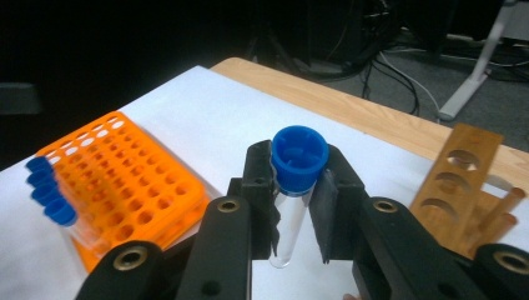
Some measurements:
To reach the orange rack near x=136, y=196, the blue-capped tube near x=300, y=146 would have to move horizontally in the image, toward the left.
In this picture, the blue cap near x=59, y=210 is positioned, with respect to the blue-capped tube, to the left.
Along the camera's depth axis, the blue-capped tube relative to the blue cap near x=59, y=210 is closer.
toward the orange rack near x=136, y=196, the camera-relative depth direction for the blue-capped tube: farther
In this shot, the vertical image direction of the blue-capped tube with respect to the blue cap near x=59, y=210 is up.
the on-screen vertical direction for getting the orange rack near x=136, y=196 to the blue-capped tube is up
